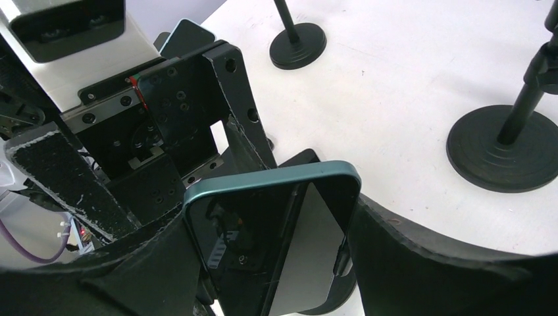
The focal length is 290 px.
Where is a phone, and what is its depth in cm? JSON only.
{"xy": [268, 217], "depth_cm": 11.3}
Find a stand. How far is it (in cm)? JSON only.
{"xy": [297, 47], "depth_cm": 53.5}
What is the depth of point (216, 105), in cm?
18.7
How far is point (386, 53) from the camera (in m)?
0.471
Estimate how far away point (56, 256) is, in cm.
49.8
